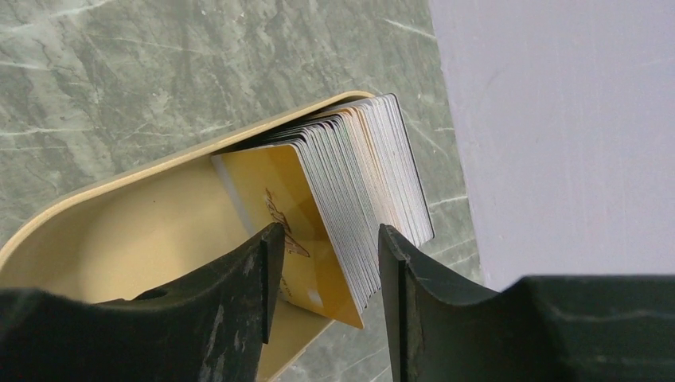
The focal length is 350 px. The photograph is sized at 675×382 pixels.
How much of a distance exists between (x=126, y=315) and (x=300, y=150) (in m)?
0.095

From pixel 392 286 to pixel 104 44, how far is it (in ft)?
0.485

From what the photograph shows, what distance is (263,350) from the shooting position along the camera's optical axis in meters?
0.162

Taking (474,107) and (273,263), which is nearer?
(273,263)

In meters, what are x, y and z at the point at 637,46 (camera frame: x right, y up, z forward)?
(0.182, 0.088, 0.211)

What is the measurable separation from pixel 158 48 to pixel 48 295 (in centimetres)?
14.7

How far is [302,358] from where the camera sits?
0.212 meters

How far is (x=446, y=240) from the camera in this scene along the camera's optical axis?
31.9cm

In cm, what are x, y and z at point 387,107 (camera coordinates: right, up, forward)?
(2.1, 3.9, 16.6)

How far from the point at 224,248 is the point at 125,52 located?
0.319 feet

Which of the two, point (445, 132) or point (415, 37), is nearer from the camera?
point (415, 37)

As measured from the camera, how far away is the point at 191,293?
0.076 meters

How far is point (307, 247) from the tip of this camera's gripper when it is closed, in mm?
14

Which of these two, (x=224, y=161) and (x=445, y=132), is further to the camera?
(x=445, y=132)

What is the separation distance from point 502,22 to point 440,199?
14.9 cm

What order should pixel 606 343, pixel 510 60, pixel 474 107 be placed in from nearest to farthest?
1. pixel 606 343
2. pixel 510 60
3. pixel 474 107

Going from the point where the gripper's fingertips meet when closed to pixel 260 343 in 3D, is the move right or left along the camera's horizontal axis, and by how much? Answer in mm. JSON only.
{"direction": "left", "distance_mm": 21}

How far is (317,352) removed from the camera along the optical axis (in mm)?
220

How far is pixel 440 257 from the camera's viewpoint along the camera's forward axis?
1.025 feet

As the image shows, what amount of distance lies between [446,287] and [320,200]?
0.241ft

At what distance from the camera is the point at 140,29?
149mm

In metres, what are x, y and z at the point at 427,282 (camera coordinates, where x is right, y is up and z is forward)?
(0.020, -0.022, 0.081)

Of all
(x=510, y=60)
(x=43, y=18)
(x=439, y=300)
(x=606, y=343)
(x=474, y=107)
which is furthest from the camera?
(x=474, y=107)

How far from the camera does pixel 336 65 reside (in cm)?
22.3

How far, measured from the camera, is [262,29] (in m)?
0.187

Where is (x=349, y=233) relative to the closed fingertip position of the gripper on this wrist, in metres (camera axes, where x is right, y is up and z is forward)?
(0.008, -0.001, 0.002)

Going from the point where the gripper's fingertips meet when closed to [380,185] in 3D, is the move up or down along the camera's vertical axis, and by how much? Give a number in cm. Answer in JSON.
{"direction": "up", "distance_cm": 2.0}
